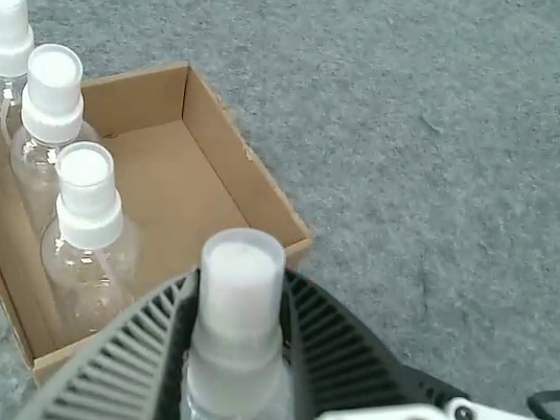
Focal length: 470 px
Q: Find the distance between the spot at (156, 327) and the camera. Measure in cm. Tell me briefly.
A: Depth: 10.2 centimeters.
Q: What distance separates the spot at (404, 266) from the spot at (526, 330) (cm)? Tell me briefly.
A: Around 11.3 centimeters.
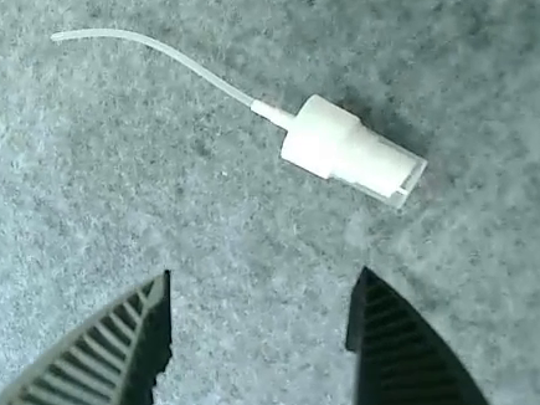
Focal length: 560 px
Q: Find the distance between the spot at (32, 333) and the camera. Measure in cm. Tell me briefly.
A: Depth: 25.6 centimeters.
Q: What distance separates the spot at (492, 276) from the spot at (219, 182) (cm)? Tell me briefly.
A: Around 9.4 centimeters.
